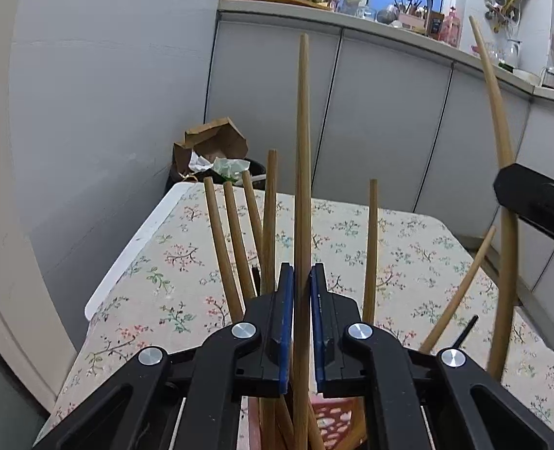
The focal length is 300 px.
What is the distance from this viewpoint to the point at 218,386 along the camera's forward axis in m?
0.061

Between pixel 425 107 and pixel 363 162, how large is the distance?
0.958ft

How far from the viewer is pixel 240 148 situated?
83.2 centimetres

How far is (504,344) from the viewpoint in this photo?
8.3 cm

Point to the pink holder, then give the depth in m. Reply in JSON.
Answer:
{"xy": [342, 425], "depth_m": 0.145}

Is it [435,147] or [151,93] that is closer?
[151,93]

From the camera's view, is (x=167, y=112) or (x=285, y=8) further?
(x=285, y=8)

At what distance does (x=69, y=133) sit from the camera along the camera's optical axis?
1.124 ft

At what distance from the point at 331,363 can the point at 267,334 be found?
21 millimetres

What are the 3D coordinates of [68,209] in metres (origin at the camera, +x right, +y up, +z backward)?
(-0.321, 0.015, -0.378)

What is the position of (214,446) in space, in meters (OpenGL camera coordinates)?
(-0.013, -0.043, -0.045)

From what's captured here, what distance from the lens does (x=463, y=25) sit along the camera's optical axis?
1.109 meters

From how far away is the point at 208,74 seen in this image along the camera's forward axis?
87.4cm

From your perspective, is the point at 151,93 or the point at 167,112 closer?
the point at 151,93

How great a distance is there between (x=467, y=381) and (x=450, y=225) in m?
1.211

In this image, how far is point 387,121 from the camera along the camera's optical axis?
901mm

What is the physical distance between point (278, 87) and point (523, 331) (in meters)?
0.905

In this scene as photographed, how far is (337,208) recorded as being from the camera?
0.579 m
